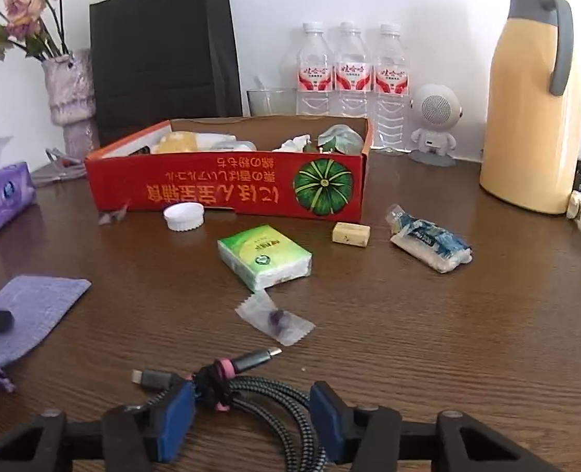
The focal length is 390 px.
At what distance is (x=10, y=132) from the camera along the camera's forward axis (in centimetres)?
81.0

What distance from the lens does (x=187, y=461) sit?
0.514 feet

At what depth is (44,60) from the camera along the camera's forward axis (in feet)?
1.95

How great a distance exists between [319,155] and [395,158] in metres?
0.29

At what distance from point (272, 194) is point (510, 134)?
12.46 inches

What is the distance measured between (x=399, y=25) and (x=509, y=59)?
0.751ft

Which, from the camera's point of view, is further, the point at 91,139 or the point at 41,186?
the point at 91,139

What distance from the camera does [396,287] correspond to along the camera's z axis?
0.29 metres

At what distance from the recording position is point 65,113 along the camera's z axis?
646 millimetres

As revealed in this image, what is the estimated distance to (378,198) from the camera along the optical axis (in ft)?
1.47

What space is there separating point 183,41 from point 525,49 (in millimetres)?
494

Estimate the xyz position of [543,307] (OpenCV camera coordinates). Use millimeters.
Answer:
(206, 48, 259)

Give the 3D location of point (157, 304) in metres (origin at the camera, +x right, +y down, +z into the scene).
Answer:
(-0.098, 0.049, 0.271)

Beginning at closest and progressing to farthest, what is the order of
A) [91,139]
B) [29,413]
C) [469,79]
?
[29,413], [469,79], [91,139]

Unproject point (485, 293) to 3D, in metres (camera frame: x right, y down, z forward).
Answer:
(0.156, 0.040, 0.278)

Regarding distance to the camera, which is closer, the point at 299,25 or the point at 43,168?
the point at 299,25

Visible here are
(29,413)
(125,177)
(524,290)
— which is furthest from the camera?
(125,177)

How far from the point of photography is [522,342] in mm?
226

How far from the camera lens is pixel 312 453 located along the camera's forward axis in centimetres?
15.6

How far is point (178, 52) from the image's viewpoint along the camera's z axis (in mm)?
564

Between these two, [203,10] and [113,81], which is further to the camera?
[113,81]

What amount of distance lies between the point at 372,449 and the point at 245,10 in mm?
713

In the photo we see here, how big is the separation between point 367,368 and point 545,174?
0.38 meters
